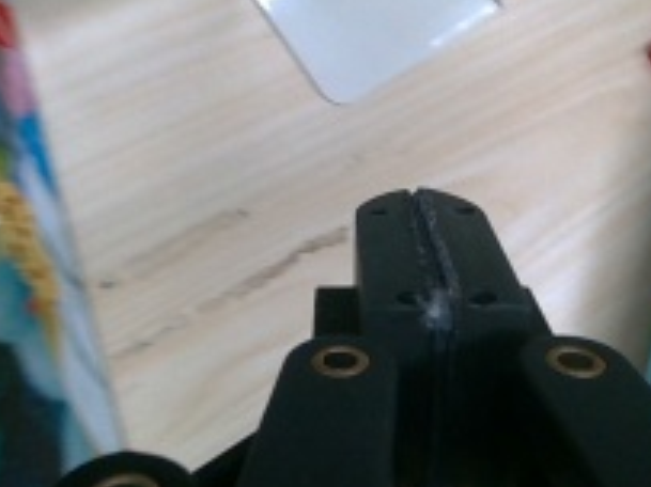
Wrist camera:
[request] Please compare pixel (383, 363) and pixel (591, 59) and say which is nearer to the camera. Reply in plain English.
[reply] Pixel (383, 363) is the nearer one.
[request] Depth difference? pixel (646, 59) vs. pixel (68, 437). Reply in plain English.
[reply] Depth difference is 2.8 in.
[request] What's the z-distance of pixel (168, 187) from the camera? Reply in plain English.
[reply] The depth is 9.9 in.
[request] I'm wondering how far pixel (383, 363) is from pixel (251, 184). Reply in plain English.
[reply] Just about 7.4 in.
[request] Tell me if pixel (251, 184) is beyond 5 in from the camera.
[reply] yes
[request] Estimate how far from the lens pixel (306, 75) is. Reply in plain English.
[reply] The camera is 10.4 in from pixel (306, 75).
